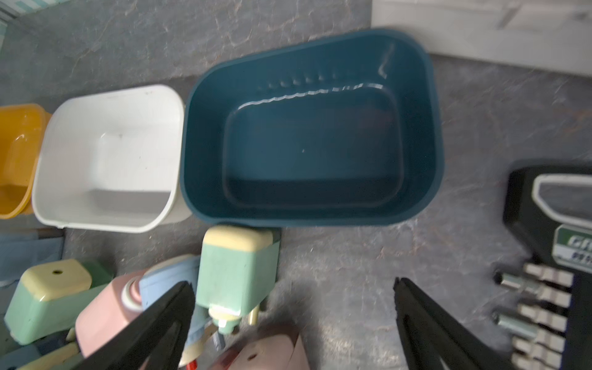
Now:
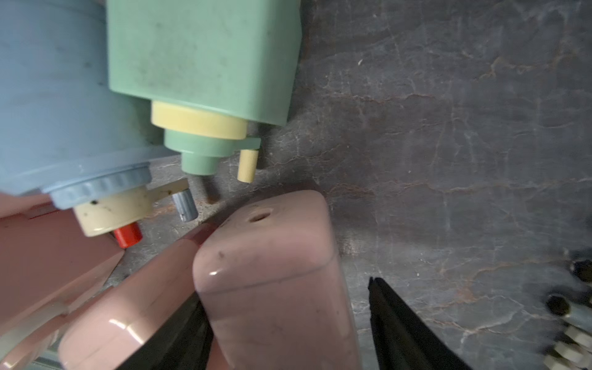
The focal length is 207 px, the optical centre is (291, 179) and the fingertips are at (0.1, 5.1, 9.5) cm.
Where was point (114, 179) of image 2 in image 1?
[191, 337]
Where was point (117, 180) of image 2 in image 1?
[192, 338]
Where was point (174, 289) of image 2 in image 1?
out of view
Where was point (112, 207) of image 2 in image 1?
[188, 352]
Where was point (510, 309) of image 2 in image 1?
out of view
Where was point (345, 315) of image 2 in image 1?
out of view
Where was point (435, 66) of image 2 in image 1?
[351, 251]
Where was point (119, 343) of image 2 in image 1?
out of view
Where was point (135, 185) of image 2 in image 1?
[198, 338]
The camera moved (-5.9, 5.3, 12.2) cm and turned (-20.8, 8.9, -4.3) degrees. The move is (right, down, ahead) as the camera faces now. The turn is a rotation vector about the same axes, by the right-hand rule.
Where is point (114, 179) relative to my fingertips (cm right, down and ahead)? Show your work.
Match in image 1: (191, 337)
Lens distortion: small, but non-square pixels can throw off triangulation
Estimated depth ≈ 8.1 cm
Right of the camera = (x - centre x) · depth / focal length = (114 - 291) · 8.1 / 207 = -6.9 cm
Down from the camera = (y - centre y) · depth / focal length = (179 - 179) · 8.1 / 207 = 0.0 cm
Offset = (right, down, depth) - fingertips = (-6.9, 0.0, 8.1) - (0.1, 5.1, 9.5) = (-7.0, -5.1, -1.4) cm
Would the fingertips close on that exact spot? no
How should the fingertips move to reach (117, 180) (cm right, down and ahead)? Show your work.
Match in image 1: (192, 338)
Lens distortion: small, but non-square pixels can throw off triangulation
Estimated depth ≈ 8.2 cm
Right of the camera = (x - centre x) · depth / focal length = (117 - 291) · 8.2 / 207 = -6.9 cm
Down from the camera = (y - centre y) · depth / focal length = (180 - 179) · 8.2 / 207 = 0.0 cm
Offset = (right, down, depth) - fingertips = (-6.9, 0.0, 8.2) - (0.1, 5.1, 9.5) = (-7.0, -5.1, -1.3) cm
Would the fingertips close on that exact spot? no
